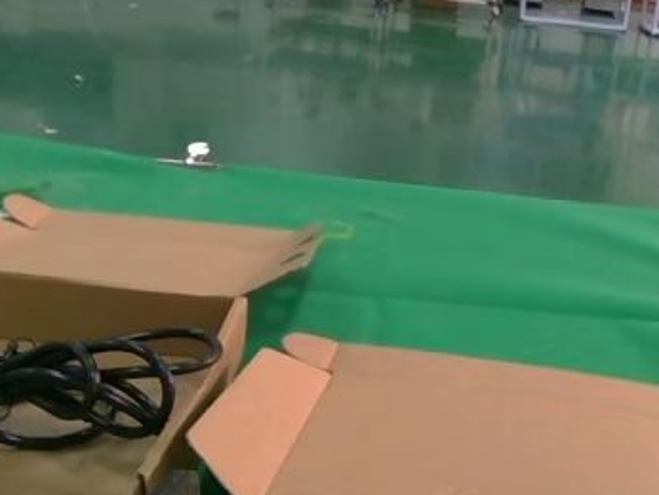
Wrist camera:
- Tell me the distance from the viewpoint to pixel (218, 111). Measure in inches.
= 144.8
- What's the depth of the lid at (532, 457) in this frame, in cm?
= 41.9
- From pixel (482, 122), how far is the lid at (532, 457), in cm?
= 350.6
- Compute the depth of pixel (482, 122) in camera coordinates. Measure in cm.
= 377.3
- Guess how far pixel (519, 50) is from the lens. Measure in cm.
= 511.5
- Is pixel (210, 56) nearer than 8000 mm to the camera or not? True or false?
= True.
